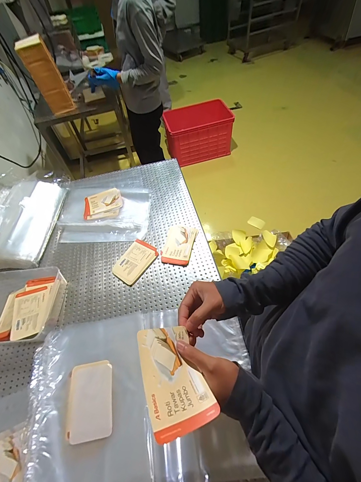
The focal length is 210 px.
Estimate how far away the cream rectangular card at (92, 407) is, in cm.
45.9
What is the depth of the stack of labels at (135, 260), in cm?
65.8
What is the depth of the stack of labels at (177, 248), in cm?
67.6
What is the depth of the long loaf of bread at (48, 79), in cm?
112.1
